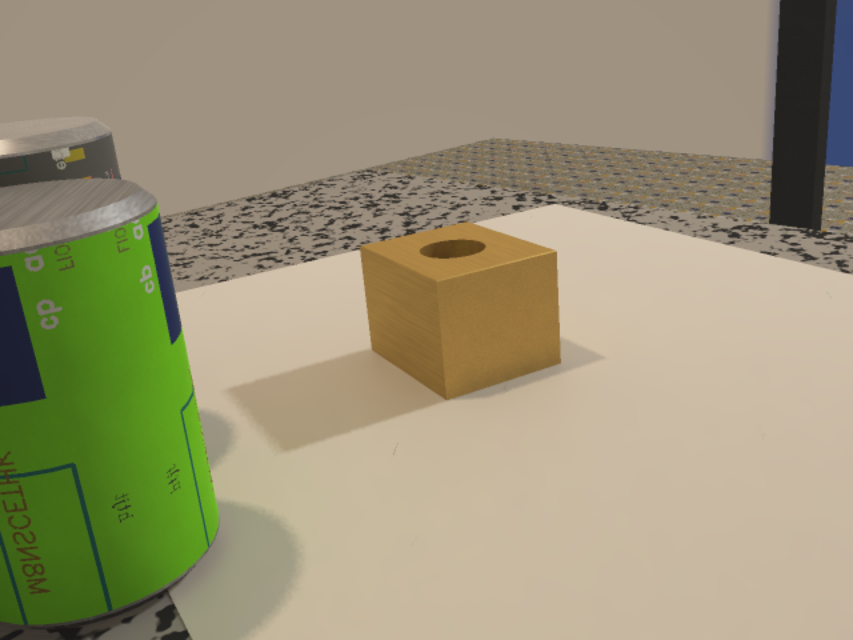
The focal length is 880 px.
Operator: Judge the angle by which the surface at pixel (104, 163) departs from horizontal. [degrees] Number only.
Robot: 90
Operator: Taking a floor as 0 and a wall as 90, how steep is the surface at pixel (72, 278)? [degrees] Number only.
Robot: 90
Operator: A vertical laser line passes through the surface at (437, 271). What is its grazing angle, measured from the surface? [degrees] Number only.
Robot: 90
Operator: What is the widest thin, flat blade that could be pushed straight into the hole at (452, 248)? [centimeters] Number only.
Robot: 3
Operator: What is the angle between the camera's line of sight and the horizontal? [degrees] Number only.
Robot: 20
